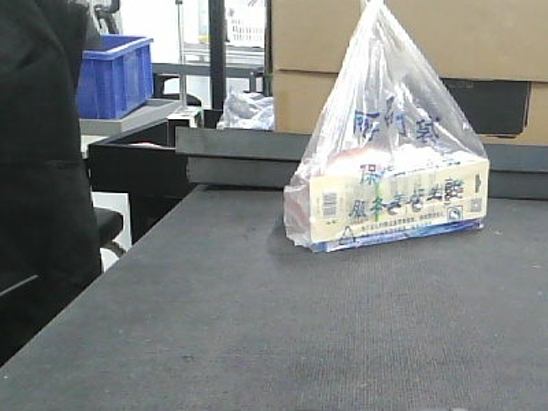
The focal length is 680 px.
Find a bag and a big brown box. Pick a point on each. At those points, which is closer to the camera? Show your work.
Bag: pixel (392, 170), depth ≈ 70.8 cm
Big brown box: pixel (493, 45), depth ≈ 88.2 cm
Compare the depths: 70.8 < 88.2
Closer: bag
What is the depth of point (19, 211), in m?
0.924
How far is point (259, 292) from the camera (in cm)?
59.3
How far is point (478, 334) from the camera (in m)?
0.527
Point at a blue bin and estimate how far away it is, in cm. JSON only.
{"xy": [111, 74], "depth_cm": 136.9}
